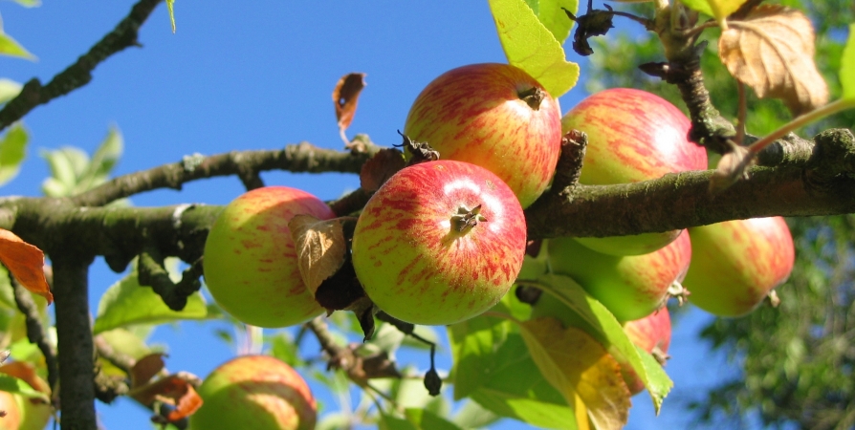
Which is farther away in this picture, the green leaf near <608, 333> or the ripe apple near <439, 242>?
the green leaf
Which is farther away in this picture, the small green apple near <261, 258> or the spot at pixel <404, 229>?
the small green apple near <261, 258>
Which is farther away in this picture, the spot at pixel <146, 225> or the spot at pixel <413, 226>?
the spot at pixel <146, 225>
